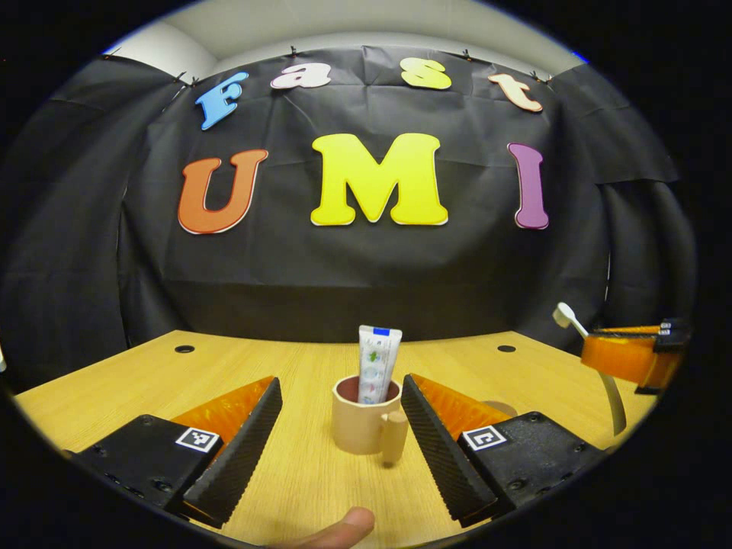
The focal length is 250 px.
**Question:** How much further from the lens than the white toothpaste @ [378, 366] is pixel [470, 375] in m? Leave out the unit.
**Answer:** 0.149

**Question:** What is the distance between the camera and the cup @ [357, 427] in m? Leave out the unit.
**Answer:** 0.203

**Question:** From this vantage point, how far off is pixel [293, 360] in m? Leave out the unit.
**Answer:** 0.472

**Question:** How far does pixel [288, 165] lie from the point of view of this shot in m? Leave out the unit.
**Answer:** 0.582

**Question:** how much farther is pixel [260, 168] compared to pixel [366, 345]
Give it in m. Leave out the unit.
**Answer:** 0.324

